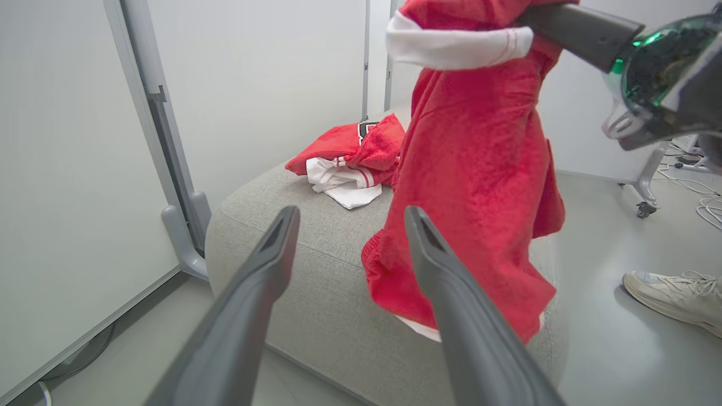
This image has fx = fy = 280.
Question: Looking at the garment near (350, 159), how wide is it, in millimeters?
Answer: 169 millimeters wide.

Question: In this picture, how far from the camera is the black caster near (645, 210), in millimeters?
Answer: About 1011 millimeters.

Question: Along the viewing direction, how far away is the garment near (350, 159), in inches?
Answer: Its depth is about 16.2 inches.

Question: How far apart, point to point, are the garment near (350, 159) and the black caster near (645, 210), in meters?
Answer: They're about 1.270 meters apart.

